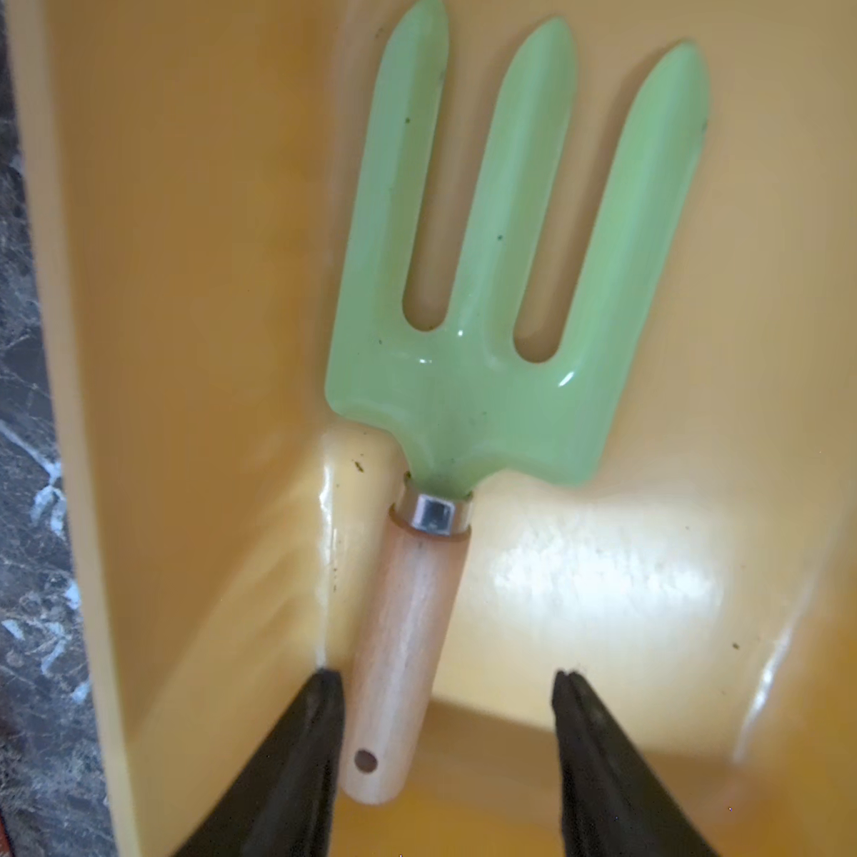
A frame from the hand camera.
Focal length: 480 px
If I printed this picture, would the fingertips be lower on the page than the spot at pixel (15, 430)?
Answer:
Yes.
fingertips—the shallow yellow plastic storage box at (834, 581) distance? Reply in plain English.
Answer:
The straight-line distance between the gripper tips and the shallow yellow plastic storage box at (834, 581) is 102 millimetres.
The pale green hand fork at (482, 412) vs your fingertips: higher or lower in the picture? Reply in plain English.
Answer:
In the picture, the pale green hand fork at (482, 412) appears higher than the fingertips.
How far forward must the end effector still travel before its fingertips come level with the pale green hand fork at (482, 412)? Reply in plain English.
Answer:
Along the gripper's pointing direction, the pale green hand fork at (482, 412) lies ahead of the fingertips by 48 millimetres.
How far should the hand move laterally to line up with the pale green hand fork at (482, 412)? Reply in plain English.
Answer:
The off-center distance of the pale green hand fork at (482, 412) from the gripper centerline is 9 millimetres to the right.
